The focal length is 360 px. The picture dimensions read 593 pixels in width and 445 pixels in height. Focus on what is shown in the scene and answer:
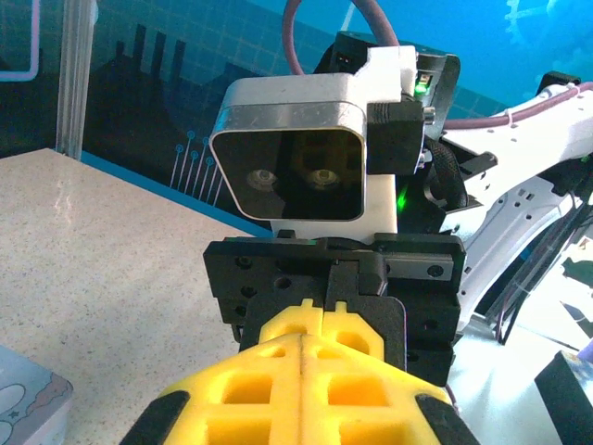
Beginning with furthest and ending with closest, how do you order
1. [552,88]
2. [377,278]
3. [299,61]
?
[299,61] > [552,88] > [377,278]

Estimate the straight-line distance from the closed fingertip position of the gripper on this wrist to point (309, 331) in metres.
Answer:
0.015

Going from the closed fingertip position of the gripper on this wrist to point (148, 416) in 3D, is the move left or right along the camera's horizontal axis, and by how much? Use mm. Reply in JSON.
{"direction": "left", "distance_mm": 25}

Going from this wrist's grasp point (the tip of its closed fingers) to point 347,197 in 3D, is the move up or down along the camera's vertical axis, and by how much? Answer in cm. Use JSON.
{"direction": "up", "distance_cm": 4.2}

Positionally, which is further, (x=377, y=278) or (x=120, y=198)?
(x=120, y=198)

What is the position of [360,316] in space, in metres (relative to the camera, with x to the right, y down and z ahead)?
(0.020, 0.030, 0.113)

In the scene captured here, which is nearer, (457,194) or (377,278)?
(377,278)

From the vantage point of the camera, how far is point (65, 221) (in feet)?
1.904

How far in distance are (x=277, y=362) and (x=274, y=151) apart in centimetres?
5.7

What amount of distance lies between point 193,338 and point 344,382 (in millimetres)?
440

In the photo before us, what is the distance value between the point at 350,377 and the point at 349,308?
0.046m

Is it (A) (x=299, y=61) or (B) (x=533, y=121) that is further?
(A) (x=299, y=61)

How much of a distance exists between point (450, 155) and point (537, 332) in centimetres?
80.0

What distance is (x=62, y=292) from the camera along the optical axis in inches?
18.05

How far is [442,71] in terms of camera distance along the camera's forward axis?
7.30 inches

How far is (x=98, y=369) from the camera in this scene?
38.7 centimetres

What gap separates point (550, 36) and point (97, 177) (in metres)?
0.861

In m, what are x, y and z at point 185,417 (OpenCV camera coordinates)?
(-0.017, 0.031, 0.056)

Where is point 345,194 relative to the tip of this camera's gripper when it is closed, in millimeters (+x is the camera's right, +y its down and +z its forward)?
(14, -43, 23)

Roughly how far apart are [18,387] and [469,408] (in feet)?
1.828

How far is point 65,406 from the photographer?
28.1cm

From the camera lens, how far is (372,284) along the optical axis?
0.122 metres

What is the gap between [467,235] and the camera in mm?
254

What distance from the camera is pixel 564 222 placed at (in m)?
0.657

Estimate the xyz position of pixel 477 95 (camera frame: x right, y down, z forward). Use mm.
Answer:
(321, -223, 634)

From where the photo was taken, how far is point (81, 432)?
0.330 meters

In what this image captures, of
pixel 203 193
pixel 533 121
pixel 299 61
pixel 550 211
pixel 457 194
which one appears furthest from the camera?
pixel 203 193
